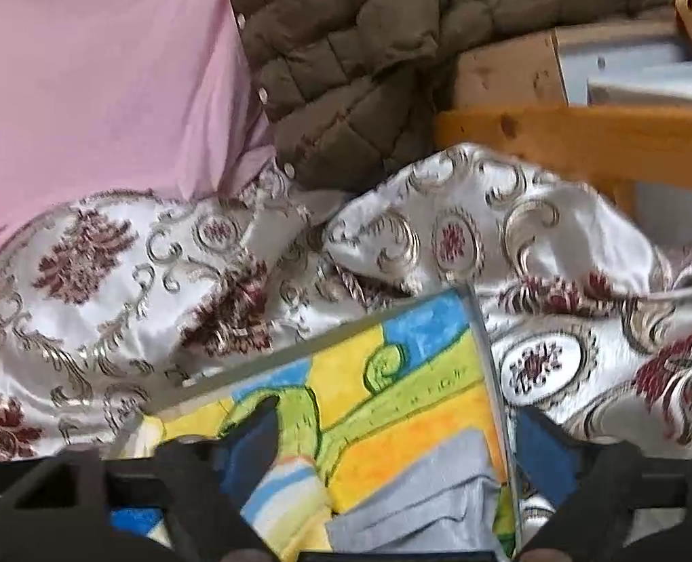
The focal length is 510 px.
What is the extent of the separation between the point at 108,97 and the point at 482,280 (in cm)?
86.5

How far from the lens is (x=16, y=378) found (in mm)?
497

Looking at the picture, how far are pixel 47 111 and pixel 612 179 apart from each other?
3.298 ft

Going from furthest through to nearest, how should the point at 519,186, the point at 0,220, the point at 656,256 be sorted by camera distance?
1. the point at 0,220
2. the point at 519,186
3. the point at 656,256

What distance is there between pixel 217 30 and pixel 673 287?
97.9cm

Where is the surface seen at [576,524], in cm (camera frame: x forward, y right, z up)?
(6.1, 3.2, -3.5)

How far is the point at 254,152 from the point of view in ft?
3.134

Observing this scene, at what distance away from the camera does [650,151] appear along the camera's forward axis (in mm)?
271

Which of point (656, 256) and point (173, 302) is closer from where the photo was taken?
point (656, 256)

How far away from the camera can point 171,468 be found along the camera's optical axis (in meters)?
0.083

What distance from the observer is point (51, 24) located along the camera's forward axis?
843 mm

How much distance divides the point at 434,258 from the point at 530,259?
9.6 centimetres

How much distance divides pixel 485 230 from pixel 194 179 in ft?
2.272

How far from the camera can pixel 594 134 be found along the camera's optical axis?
317mm

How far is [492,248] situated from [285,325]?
272 mm

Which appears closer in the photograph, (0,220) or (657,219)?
(657,219)

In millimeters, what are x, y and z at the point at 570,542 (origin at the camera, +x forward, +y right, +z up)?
(58, 30, -36)

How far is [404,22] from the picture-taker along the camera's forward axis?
49.8cm

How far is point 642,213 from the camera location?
29.8 centimetres

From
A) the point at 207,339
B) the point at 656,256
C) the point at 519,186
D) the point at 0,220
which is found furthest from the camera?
the point at 0,220

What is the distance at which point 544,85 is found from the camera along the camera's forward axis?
395 mm

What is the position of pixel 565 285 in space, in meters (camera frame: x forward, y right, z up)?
(0.321, 0.148, -0.002)

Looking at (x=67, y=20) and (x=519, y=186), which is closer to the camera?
(x=519, y=186)
